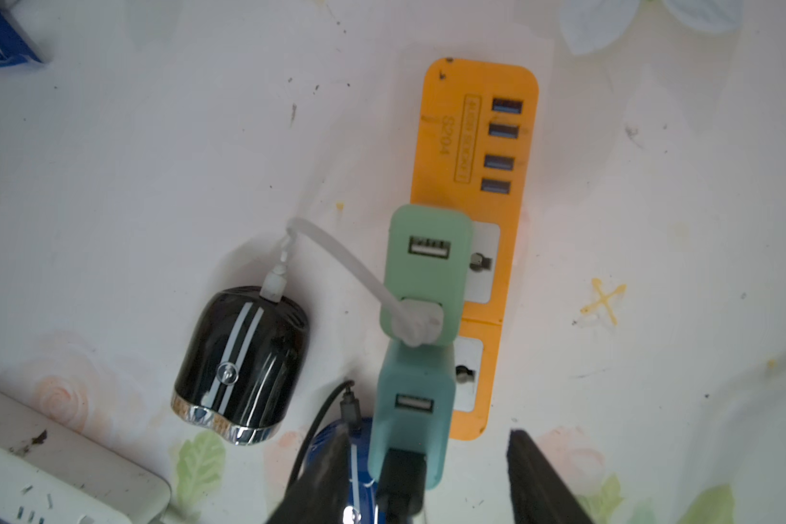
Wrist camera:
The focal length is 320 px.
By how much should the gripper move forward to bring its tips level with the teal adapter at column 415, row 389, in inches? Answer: 0.6 inches
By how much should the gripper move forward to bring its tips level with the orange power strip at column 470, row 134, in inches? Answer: 3.5 inches
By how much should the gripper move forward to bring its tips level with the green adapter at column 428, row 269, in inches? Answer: 1.7 inches
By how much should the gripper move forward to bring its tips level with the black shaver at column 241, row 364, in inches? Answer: 2.4 inches
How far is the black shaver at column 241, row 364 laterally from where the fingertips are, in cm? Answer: 9.6 centimeters left
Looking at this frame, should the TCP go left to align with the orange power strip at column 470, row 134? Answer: no
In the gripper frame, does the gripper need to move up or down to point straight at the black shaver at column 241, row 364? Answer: down
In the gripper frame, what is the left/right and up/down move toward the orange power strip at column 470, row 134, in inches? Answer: 0.7 inches right / 2.8 inches up
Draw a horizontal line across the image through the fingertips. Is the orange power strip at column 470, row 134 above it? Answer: yes
